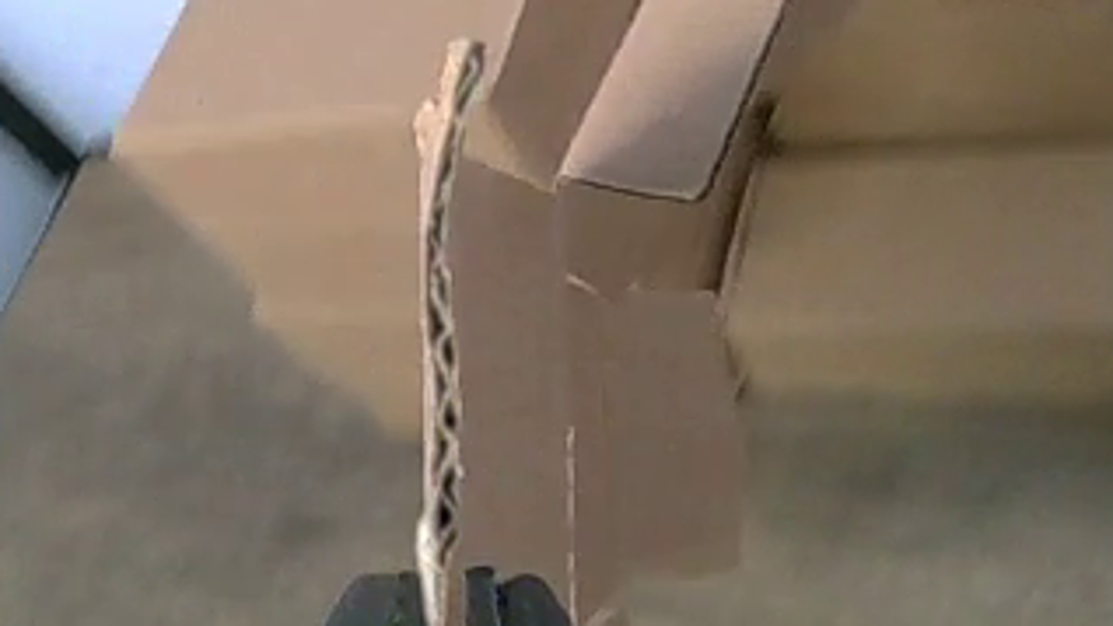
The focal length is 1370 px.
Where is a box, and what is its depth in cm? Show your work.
Position in the image: (925, 274)
Endpoints: (960, 152), (960, 400)
Span in the image = 400 - 152 = 248 px
Physical span ≈ 10.7 cm
Depth = focal length · physical span / span in the image = 1370 · 10.7 / 248 = 59.1 cm
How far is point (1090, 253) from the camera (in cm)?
53.9
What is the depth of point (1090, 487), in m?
0.53
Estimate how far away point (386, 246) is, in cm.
56.2
